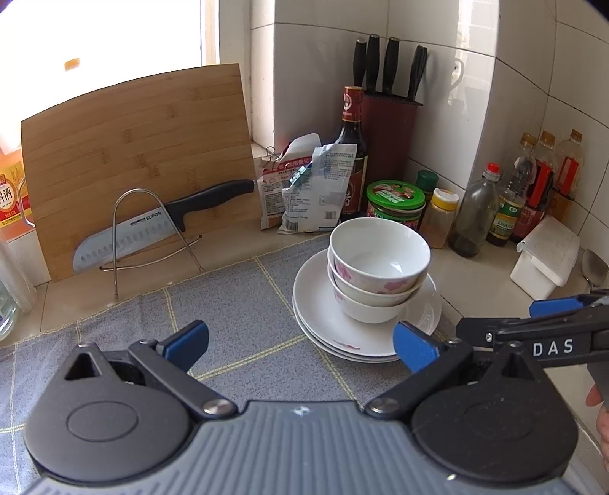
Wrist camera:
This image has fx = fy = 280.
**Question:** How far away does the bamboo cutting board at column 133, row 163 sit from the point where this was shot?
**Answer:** 12.7 inches

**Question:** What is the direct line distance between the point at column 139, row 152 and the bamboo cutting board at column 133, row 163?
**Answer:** 0.7 inches

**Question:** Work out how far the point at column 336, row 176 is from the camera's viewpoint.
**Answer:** 17.3 inches

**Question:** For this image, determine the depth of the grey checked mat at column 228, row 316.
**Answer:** 13.7 inches

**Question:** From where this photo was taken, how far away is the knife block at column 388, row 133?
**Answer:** 17.7 inches

